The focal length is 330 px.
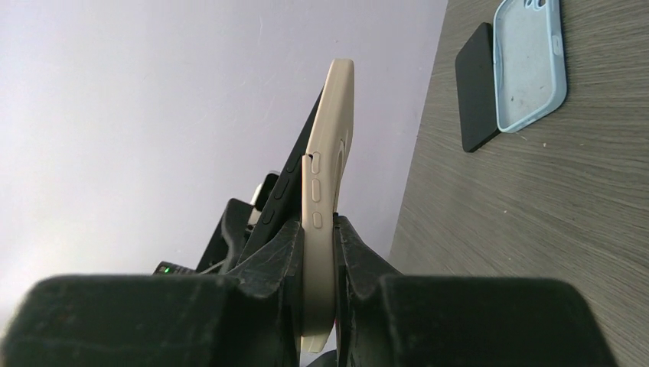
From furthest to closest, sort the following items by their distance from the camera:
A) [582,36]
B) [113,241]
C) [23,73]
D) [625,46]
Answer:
[113,241]
[23,73]
[582,36]
[625,46]

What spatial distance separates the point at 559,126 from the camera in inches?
10.64

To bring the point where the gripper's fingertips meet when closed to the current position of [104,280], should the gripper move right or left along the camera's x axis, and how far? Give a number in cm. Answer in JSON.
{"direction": "left", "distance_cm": 2.0}

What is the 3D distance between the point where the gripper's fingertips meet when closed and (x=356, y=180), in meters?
0.522

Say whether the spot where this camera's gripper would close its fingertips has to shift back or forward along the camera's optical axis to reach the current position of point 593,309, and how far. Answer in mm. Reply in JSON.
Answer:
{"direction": "forward", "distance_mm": 72}

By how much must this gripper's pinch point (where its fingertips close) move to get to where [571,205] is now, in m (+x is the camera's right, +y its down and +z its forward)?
(0.190, -0.001, 0.100)

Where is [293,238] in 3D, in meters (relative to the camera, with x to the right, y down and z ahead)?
(-0.011, 0.018, 0.109)

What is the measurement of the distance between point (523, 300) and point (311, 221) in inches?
3.75

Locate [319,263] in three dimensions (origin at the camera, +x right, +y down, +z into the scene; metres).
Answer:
(-0.002, 0.027, 0.113)

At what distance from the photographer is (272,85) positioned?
60.4 centimetres

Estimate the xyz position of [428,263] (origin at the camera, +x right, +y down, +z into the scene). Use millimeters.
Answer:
(144, 111, 465)

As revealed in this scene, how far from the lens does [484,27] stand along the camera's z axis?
384 millimetres

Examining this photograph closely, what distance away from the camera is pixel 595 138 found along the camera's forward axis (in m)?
0.237

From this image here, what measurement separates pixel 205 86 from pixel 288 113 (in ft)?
0.507

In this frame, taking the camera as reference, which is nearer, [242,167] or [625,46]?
[625,46]

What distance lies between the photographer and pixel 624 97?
0.723 feet

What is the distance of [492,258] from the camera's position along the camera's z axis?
331 mm

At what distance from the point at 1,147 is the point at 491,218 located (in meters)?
0.787

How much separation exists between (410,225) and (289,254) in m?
0.478

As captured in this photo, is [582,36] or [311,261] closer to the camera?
[311,261]

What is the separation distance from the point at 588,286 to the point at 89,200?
2.444 ft

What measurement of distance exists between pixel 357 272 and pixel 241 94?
575mm

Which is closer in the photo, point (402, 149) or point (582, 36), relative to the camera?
point (582, 36)

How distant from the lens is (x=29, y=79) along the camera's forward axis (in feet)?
1.818

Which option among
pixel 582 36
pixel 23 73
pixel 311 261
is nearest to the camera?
pixel 311 261

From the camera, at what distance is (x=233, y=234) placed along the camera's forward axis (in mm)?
250

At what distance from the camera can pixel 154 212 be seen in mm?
640
